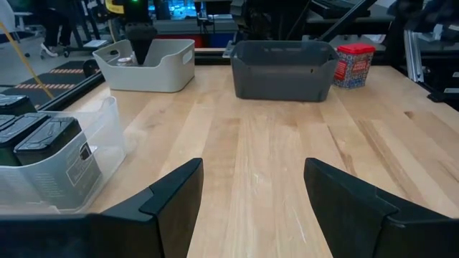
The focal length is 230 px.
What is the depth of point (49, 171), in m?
0.204
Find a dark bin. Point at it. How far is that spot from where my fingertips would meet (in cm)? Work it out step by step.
Where the fingertips would meet: pixel (252, 172), depth ≈ 11.0 cm
Dark bin: pixel (270, 75), depth ≈ 41.7 cm
Forward = object depth - fingertip depth = 41.7 - 11.0 = 30.7 cm
Right of the fingertips ≈ 5.9 cm
Down from the fingertips ≈ -11.9 cm
Distance = sqrt(forward^2 + right^2 + down^2) = sqrt(30.7^2 + 5.9^2 + (-11.9)^2) = 33.5 cm
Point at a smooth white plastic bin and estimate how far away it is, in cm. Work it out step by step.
Pixel: (165, 74)
Edges: (99, 65), (193, 65)
Apparent span = 193 - 99 = 94 px
Physical span ≈ 19.8 cm
Depth = focal length * physical span / apparent span = 230 * 19.8 / 94 = 48.4 cm
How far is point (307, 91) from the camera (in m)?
0.427
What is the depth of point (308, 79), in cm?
41.2
